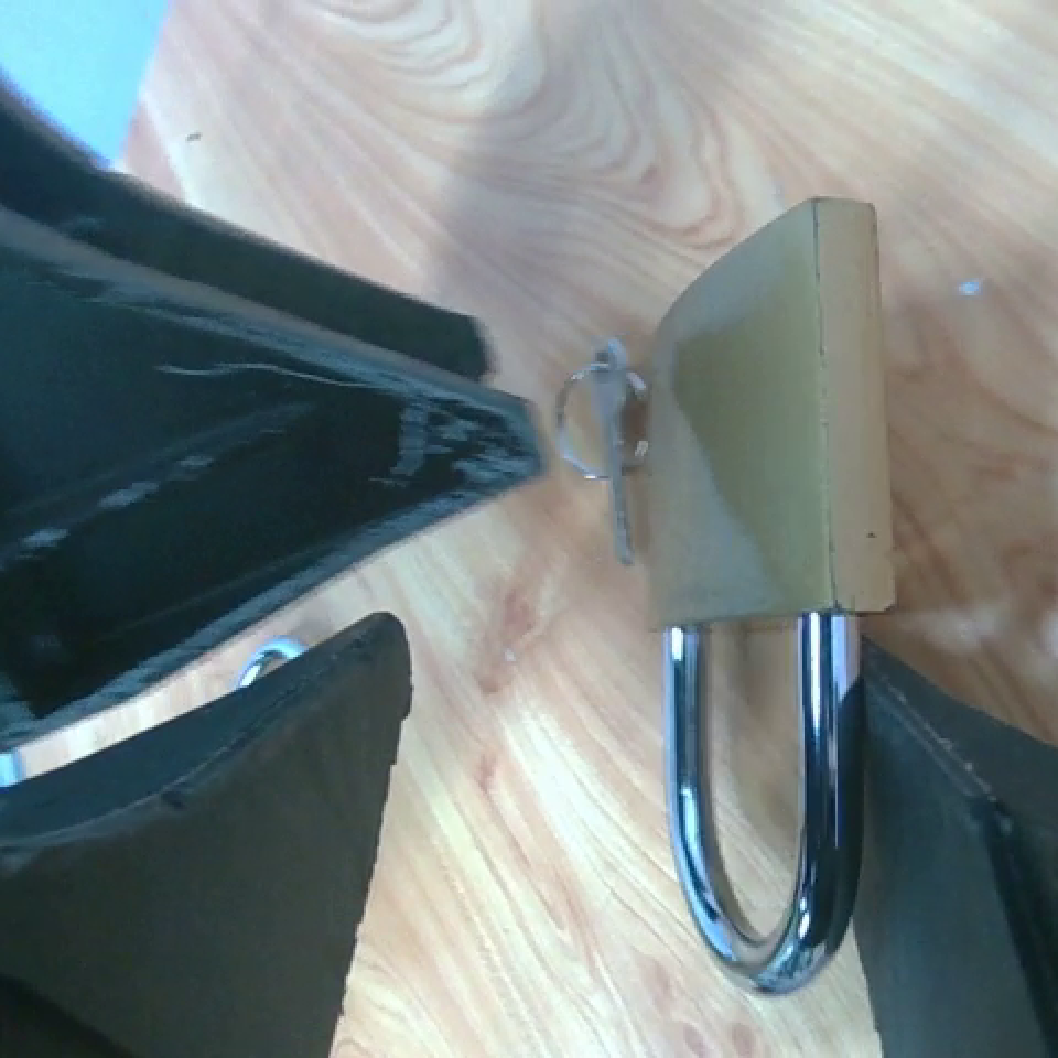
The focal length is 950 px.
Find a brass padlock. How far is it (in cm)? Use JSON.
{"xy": [761, 452], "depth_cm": 12.4}
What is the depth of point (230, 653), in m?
0.293
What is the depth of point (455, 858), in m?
0.213
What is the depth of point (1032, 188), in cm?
13.5
